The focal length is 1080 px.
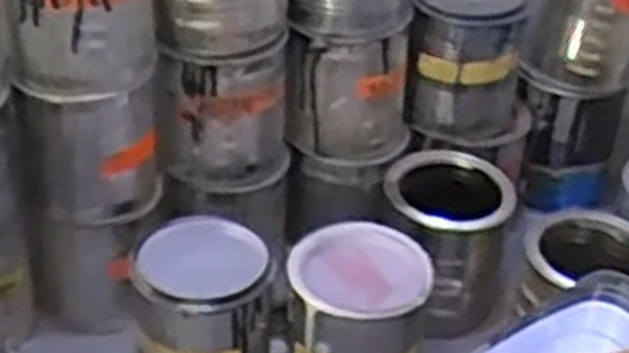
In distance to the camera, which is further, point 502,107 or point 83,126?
point 502,107

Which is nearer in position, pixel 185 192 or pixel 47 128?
pixel 47 128

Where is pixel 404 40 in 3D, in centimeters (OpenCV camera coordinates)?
(6.9, -10.3, 82.6)

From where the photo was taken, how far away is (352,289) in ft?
2.47

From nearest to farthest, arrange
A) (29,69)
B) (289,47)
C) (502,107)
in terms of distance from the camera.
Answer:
(29,69), (289,47), (502,107)

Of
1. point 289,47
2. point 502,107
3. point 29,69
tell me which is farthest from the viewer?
point 502,107

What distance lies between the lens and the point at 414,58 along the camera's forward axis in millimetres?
850

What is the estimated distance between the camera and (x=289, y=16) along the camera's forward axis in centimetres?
80.0

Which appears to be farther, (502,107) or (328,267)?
(502,107)

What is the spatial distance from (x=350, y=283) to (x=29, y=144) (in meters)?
0.25

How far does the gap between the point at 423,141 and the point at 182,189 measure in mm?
214

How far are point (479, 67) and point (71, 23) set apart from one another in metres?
0.33

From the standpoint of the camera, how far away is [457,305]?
845 mm

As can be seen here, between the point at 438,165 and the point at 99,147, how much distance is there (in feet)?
0.91

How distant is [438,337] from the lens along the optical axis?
2.841ft

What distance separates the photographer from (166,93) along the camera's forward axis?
2.573 feet

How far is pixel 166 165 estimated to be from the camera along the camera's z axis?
2.676 ft

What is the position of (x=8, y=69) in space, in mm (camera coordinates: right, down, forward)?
(-199, -70, 708)

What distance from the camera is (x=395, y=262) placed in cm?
77.2

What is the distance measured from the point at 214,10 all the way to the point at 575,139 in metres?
0.37

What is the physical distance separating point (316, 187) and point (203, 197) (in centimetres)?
10.0

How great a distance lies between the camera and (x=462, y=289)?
0.83 m

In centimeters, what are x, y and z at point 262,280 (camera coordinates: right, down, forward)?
(-3.5, 7.1, 73.9)
